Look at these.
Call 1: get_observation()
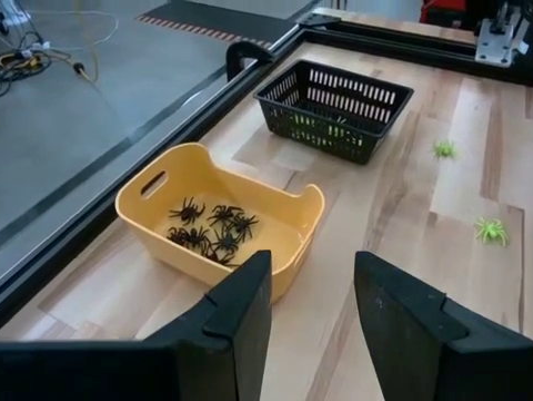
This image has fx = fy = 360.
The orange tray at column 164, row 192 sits 334 millimeters from the camera.
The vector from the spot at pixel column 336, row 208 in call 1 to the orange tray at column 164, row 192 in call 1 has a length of 165 millimeters.
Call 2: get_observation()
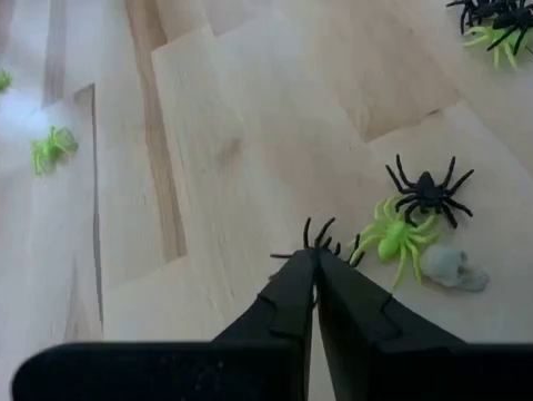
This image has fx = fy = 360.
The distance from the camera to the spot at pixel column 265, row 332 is 60 millimeters.
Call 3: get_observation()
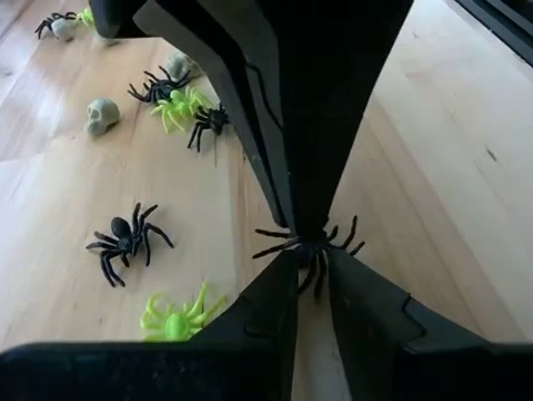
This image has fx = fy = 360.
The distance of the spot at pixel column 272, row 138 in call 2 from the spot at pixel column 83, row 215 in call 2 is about 105 millimeters.
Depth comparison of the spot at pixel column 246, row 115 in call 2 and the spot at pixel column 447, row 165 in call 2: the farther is the spot at pixel column 246, row 115 in call 2.
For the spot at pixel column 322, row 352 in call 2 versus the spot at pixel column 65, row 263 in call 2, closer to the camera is the spot at pixel column 322, row 352 in call 2.
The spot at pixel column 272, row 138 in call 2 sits 169 millimeters from the camera.
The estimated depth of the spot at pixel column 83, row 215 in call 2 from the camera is 187 millimeters.
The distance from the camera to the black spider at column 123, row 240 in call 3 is 128 millimeters.
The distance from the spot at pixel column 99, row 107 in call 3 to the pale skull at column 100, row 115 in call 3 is 4 millimeters.
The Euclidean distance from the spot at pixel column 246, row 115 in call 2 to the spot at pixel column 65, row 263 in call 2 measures 113 millimeters.
